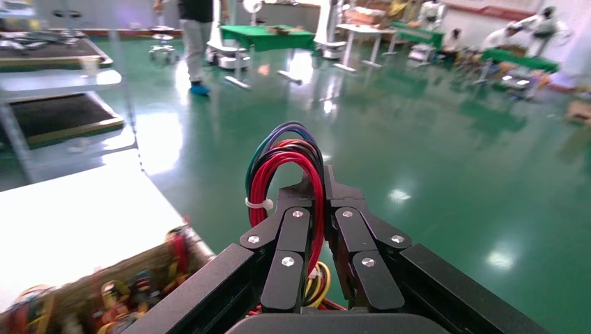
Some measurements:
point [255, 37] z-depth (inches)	156.0
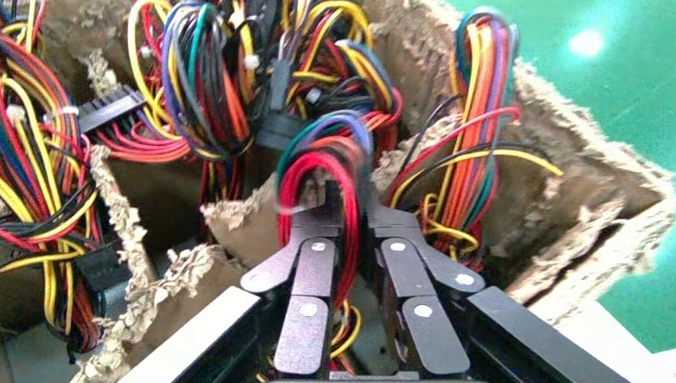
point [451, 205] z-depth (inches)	7.0
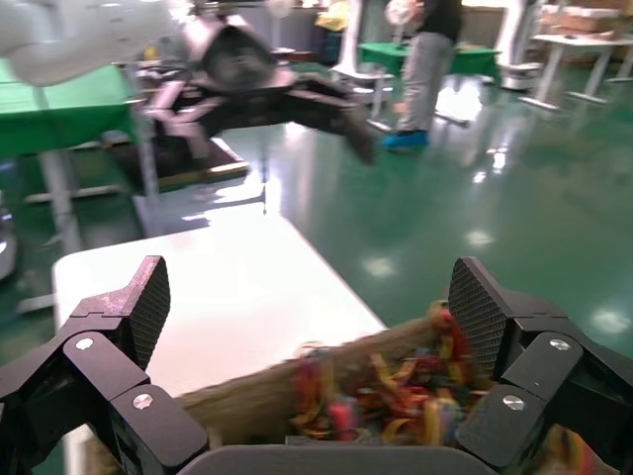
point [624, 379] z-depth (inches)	3.7
